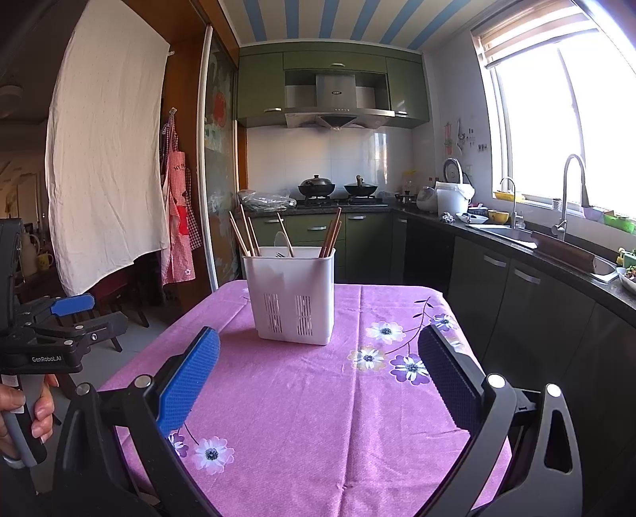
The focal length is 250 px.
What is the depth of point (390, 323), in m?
0.454
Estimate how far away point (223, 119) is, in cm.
154.4
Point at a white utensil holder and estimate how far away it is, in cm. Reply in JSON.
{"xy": [290, 291], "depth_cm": 37.5}
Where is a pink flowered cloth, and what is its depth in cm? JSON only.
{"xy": [341, 428], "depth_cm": 23.8}
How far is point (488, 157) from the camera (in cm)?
128.4
